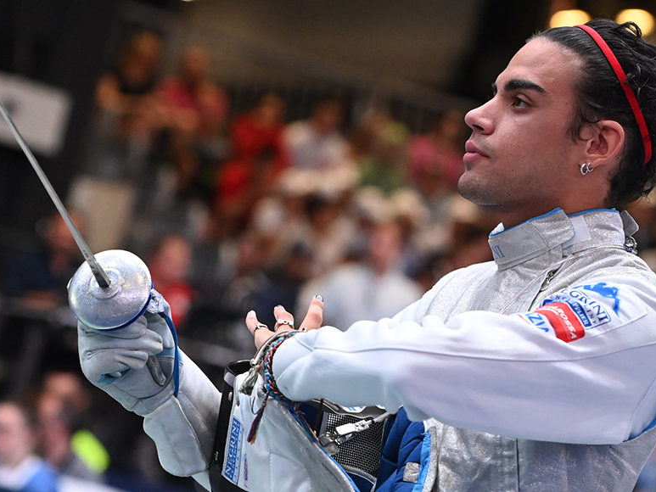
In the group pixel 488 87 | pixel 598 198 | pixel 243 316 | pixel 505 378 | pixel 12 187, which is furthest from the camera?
pixel 488 87

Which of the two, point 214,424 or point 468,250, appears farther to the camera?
point 468,250

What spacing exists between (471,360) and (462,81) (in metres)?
18.0

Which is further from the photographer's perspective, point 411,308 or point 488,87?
point 488,87

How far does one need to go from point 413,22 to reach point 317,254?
8.20 meters

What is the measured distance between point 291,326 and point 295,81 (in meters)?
12.2

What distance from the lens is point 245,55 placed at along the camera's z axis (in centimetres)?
1517

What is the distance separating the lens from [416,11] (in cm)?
2006

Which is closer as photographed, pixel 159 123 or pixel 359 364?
pixel 359 364

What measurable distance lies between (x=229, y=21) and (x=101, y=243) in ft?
23.2

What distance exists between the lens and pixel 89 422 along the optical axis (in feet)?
34.1

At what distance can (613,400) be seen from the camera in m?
2.86

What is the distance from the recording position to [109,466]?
10.2 meters

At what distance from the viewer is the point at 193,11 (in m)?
18.6

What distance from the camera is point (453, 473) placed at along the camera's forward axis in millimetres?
3147

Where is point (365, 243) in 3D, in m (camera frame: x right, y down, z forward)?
(0.24, -0.02, 12.05)

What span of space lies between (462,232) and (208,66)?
273 centimetres

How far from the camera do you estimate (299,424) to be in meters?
3.19

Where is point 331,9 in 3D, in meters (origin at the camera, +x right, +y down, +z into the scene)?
(0.04, -2.52, 19.72)

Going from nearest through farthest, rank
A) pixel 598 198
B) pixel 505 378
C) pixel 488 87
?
1. pixel 505 378
2. pixel 598 198
3. pixel 488 87

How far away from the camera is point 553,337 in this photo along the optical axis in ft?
9.16

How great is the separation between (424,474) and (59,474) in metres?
5.80

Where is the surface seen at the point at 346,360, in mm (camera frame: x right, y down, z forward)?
(28, 175, 2820)
